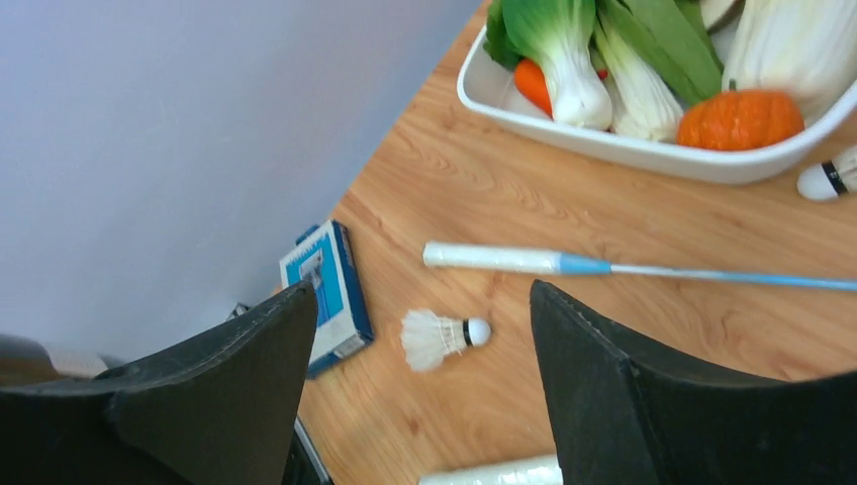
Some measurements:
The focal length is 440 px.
Relative to the gripper, the shuttlecock is on the right.
From the camera's view, the hand is located, with respect to the white racket handle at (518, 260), on the left.
The vertical direction in the picture that takes the white racket handle to the shuttlecock is down.
